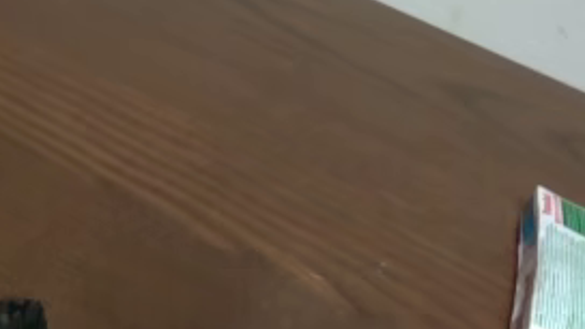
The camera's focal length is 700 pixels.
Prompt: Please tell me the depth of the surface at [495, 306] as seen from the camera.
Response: 36.0 cm

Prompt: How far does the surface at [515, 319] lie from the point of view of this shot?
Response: 33.9 cm

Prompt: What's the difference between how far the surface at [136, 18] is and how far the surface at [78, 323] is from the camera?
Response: 19.6 cm

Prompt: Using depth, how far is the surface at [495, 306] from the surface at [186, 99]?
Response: 21.4 cm

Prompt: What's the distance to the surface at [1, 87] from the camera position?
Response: 39.6 cm

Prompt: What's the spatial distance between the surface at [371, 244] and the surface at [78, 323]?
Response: 14.9 cm

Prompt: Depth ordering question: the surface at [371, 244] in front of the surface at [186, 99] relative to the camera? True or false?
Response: true

